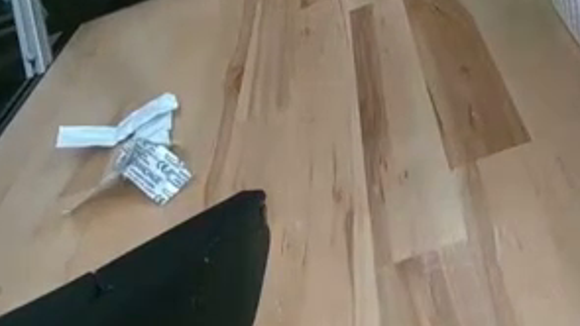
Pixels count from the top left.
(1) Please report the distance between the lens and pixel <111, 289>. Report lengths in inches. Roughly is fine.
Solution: 3
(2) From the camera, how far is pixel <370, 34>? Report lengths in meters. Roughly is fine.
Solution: 0.46
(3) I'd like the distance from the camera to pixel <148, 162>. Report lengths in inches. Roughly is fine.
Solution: 16
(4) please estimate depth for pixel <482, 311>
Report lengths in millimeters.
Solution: 246
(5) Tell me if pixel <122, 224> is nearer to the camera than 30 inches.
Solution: yep
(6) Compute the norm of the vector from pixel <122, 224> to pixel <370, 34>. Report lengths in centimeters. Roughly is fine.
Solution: 21
